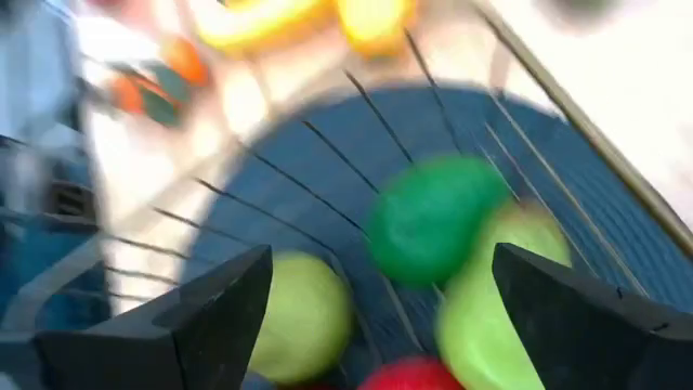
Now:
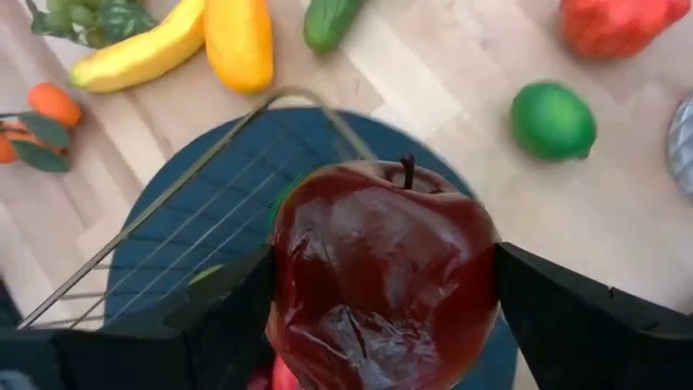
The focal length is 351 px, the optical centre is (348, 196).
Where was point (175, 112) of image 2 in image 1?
[291, 79]
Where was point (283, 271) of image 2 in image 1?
moved
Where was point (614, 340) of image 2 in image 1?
on the gripper
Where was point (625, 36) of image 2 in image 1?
out of view
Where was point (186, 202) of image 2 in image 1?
[281, 176]
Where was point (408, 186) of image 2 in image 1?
moved
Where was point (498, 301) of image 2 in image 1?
on the gripper
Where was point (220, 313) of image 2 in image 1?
on the gripper
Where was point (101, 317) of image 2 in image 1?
[172, 281]
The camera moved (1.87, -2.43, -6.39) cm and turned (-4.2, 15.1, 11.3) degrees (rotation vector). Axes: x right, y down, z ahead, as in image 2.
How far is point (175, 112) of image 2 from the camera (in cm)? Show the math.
Match in image 1: (291, 79)
Lens distortion: small
Without the rotation = (291, 79) rotated by (4.2, -15.1, -11.3) degrees = (158, 62)
Parallax in y = 62 - 112 = -50 px
Pixels from centre = 62 - 196 = -134 px
Depth = (focal length * move down - pixels from centre * move ahead) / parallax = (351 * (-2.43) - (-134) * (-6.39)) / (-50) = (-852.93 - 856.26) / (-50) = -1709.19 / (-50) = 34.2 cm
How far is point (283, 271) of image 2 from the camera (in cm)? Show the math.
Match in image 1: it moved, so can't triangulate
Depth ~ 9.9 cm
